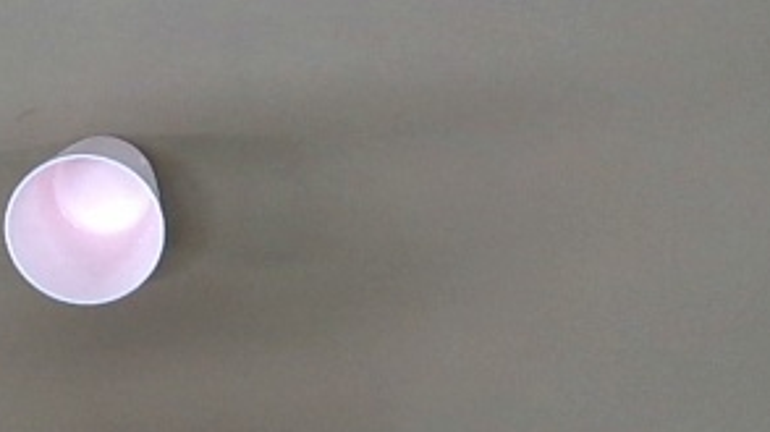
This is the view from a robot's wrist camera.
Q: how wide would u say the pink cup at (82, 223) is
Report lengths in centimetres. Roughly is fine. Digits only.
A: 8
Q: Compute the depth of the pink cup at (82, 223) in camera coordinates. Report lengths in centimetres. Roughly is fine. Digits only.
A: 55
